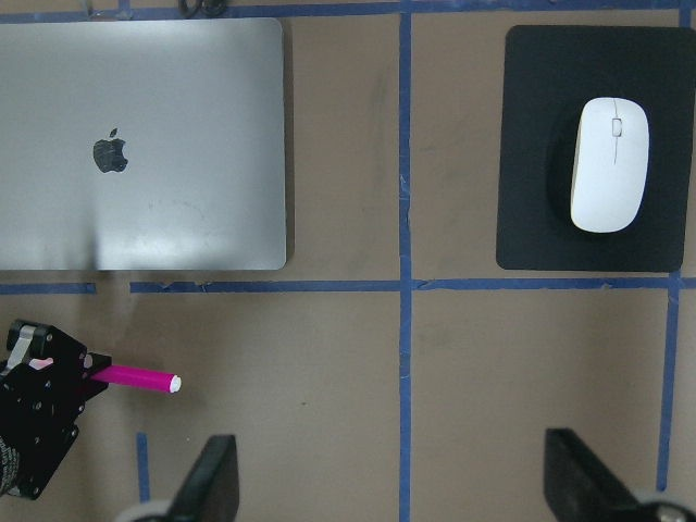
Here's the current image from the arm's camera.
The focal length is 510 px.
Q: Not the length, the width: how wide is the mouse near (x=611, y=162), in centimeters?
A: 6.0 centimeters
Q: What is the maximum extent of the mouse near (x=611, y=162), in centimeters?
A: 11.0 centimeters
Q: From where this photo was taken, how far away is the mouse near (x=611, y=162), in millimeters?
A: 410 millimeters
